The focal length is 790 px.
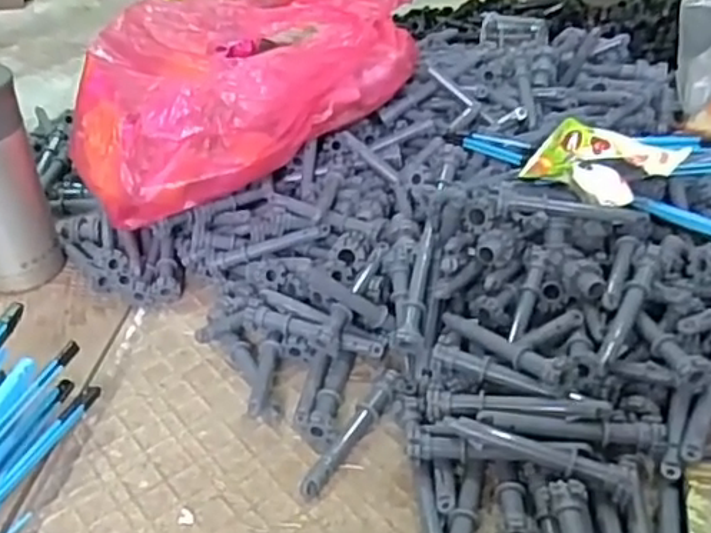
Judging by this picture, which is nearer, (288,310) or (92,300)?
(288,310)

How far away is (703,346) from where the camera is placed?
1.571ft

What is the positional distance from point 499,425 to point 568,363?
50 mm

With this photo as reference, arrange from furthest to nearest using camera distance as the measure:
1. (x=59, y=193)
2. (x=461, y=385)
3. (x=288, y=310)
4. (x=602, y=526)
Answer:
(x=59, y=193), (x=288, y=310), (x=461, y=385), (x=602, y=526)

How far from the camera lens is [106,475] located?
46.9 cm

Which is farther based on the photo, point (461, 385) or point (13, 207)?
point (13, 207)

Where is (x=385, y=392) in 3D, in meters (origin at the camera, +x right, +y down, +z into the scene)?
(0.018, 0.077, 0.494)

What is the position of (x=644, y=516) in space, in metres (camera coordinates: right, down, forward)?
(0.143, 0.125, 0.414)

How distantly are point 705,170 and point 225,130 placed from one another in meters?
0.328

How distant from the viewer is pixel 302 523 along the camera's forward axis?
433 mm

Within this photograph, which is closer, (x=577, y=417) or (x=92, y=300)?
(x=577, y=417)

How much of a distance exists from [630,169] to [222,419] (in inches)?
12.51

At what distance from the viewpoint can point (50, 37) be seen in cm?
113.8

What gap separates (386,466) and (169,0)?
41.8cm

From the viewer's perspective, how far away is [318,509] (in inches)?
17.31

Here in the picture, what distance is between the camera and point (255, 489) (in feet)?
1.489

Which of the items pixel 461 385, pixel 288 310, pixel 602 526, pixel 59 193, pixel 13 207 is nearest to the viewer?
pixel 602 526

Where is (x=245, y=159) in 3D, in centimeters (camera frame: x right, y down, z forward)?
(-8.4, -8.2, 59.7)

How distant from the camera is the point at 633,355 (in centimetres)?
48.3

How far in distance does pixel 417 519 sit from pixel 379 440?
0.058 metres

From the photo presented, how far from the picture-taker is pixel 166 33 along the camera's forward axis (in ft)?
1.942

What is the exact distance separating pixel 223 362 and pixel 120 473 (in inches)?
4.22

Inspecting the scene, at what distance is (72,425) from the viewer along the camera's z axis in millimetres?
493
